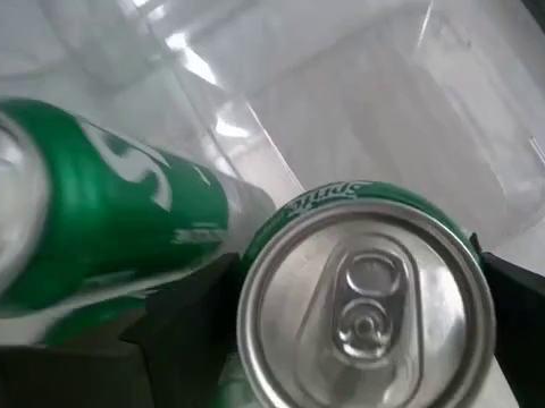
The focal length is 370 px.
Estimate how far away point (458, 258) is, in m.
0.08
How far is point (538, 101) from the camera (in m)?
0.21
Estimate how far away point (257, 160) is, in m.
0.22
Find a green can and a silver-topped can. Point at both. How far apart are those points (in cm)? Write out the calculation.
Green can: pixel (92, 213), depth ≈ 9.8 cm
Silver-topped can: pixel (367, 313), depth ≈ 8.2 cm
Gap in the image plane ≈ 7.4 cm
Depth gap = 9.8 - 8.2 = 1.6 cm
Total distance = √(gap in the image plane² + depth gap²) = √(7.4² + 1.6²) = 7.6 cm
